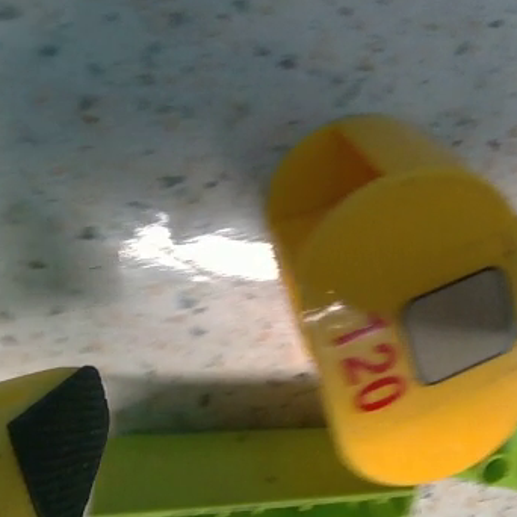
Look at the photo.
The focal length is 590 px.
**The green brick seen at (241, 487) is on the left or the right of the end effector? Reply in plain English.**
Going by the photo, left.

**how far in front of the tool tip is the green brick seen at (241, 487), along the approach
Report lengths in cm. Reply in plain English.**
Approx. 0.6 cm.

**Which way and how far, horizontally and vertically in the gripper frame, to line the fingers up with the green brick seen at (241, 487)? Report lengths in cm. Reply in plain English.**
Go 2.1 cm to the left and 3.0 cm down.

